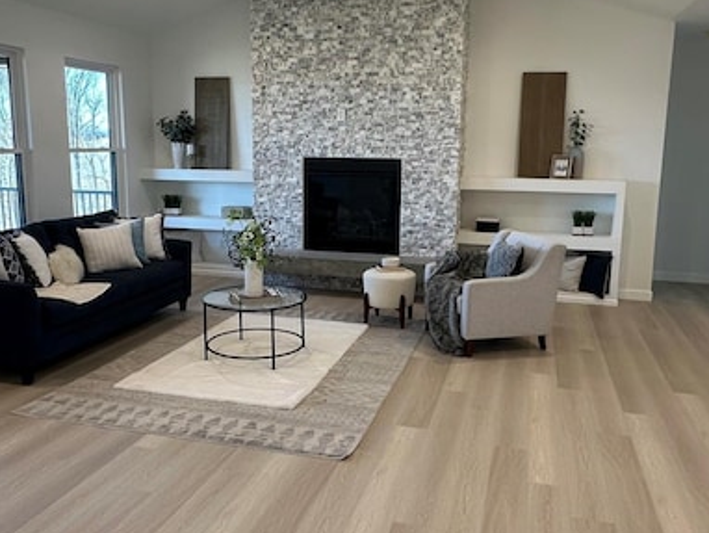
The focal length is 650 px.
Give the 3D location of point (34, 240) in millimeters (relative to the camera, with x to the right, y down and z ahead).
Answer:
(-2301, -190, 4663)

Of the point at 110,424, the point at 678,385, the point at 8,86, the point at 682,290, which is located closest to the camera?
the point at 110,424

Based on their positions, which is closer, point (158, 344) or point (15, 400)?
point (15, 400)

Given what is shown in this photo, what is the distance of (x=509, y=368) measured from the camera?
4.55 m

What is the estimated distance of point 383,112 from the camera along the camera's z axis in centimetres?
652

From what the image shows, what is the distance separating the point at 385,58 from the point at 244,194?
2338 millimetres

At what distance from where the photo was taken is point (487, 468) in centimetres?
315

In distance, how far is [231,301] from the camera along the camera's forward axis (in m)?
4.47

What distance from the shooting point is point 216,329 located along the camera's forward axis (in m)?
5.33

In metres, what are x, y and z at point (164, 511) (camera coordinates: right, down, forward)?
(-0.80, 1.03, 2.77)

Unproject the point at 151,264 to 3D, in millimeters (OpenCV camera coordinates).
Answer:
(-1733, -20, 5538)

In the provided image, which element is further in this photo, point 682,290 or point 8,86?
point 682,290

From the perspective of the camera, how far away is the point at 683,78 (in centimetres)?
708

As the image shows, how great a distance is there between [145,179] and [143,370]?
3.75 meters

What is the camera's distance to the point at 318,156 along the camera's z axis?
22.2 feet

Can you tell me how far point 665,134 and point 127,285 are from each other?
223 inches

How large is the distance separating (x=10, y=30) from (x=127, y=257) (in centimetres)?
223

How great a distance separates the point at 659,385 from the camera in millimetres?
4254

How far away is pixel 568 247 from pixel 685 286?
179 centimetres

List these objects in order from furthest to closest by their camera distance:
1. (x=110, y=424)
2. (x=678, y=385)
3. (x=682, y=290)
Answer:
(x=682, y=290), (x=678, y=385), (x=110, y=424)

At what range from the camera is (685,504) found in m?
2.86

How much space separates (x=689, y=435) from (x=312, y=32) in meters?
5.01

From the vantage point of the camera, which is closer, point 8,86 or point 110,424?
point 110,424
